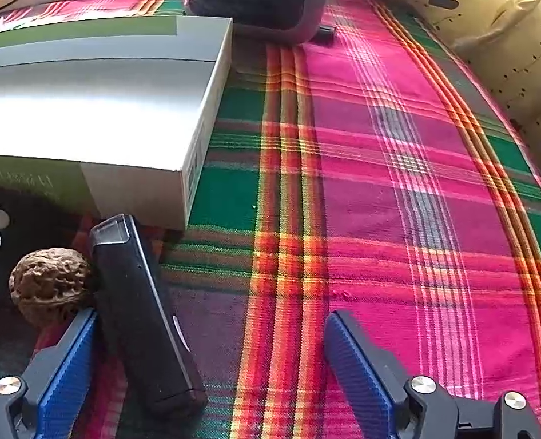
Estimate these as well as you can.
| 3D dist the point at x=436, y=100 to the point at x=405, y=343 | 20.0 cm. |
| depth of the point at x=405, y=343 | 12.4 cm. |
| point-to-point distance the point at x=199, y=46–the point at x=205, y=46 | 0.4 cm. |
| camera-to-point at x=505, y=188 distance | 19.2 cm. |
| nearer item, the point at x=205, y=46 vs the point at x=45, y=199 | The point at x=45, y=199. |
